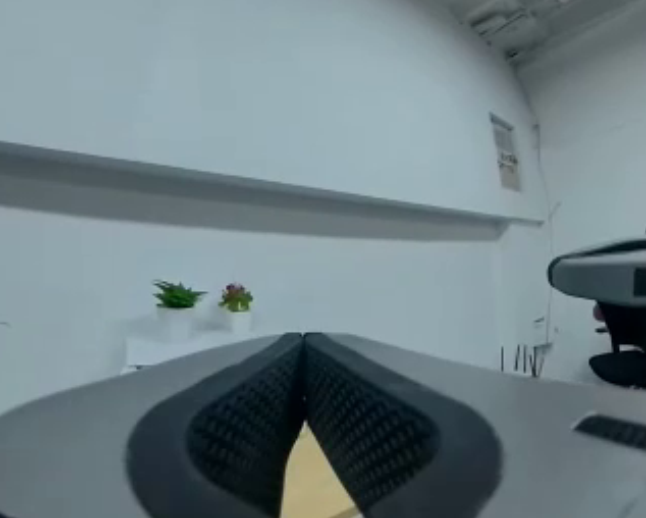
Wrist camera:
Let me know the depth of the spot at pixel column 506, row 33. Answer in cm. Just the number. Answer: 207.9
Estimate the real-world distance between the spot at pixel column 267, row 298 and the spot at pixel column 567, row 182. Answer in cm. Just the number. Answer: 273.3
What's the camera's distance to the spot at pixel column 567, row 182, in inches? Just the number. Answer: 90.2
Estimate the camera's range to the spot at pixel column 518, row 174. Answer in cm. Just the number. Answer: 215.9
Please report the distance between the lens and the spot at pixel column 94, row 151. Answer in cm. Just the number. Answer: 67.3
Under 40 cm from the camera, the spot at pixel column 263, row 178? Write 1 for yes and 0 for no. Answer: 0
